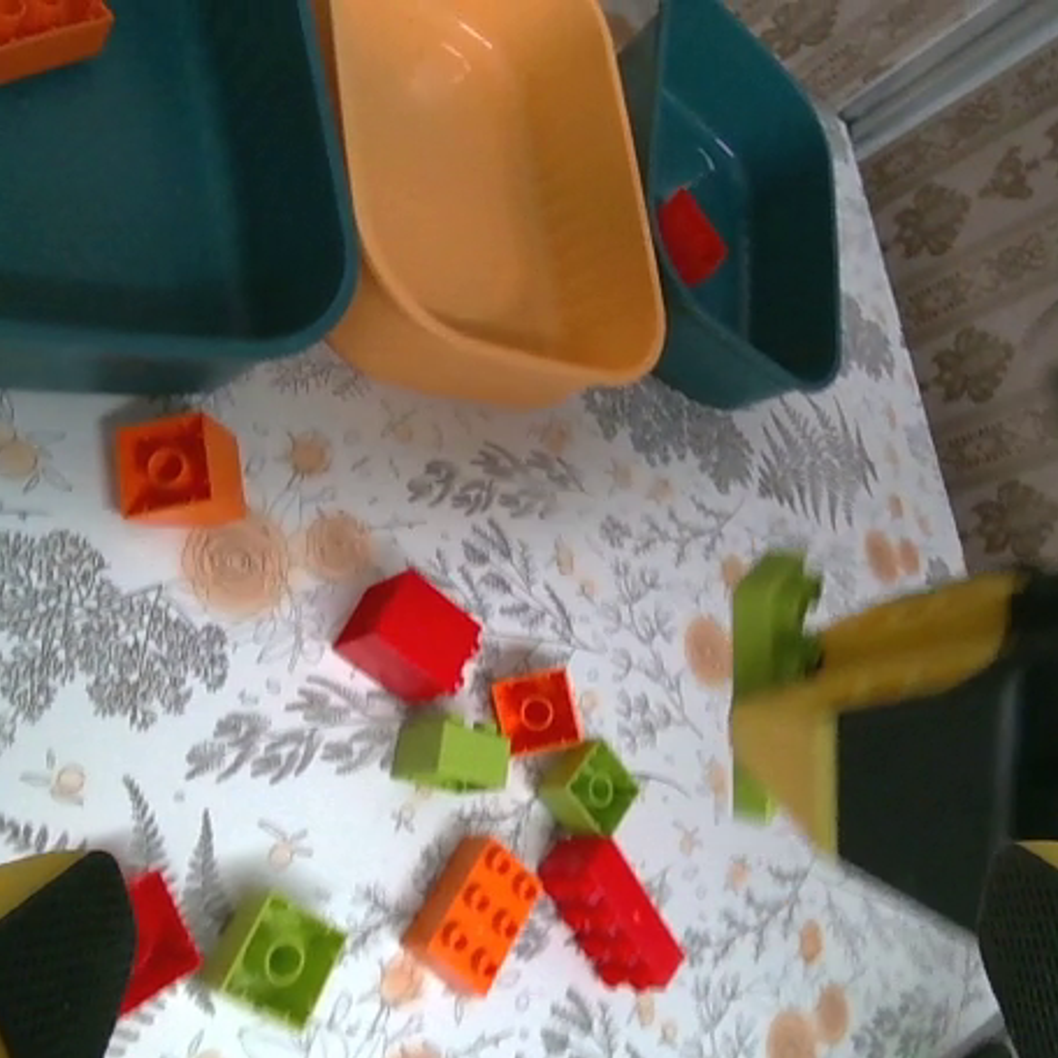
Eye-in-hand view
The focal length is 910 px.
1. Does moving the green brick at x=274, y=961 a short way to the right in the image take it farther from the orange lego at x=465, y=929?
no
2. Moving a pointer leftward across the image, is the green brick at x=274, y=961 reached after the orange lego at x=465, y=929?
yes
3. If the two vertical halves of the frame changed places, would the part of the dark teal plastic bin at x=727, y=128 be found to the left of the centre line?
yes
